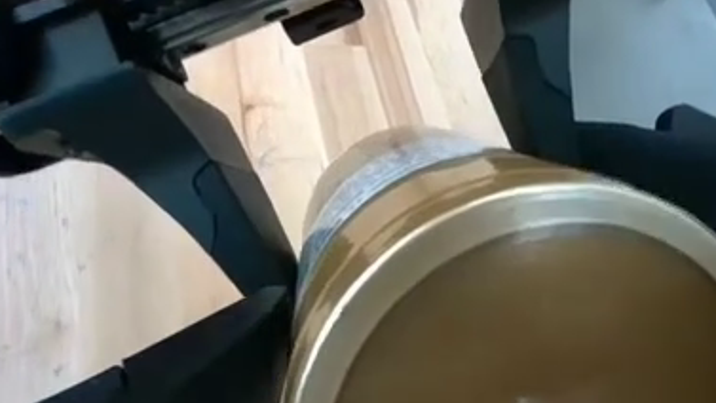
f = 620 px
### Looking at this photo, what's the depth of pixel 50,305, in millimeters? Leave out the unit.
301

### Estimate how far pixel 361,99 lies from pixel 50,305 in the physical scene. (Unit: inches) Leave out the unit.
8.2

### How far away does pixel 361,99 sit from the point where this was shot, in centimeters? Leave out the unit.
40.4

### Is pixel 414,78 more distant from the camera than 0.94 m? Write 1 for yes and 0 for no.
0

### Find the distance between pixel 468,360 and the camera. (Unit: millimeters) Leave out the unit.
75

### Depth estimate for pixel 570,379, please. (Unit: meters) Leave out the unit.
0.075

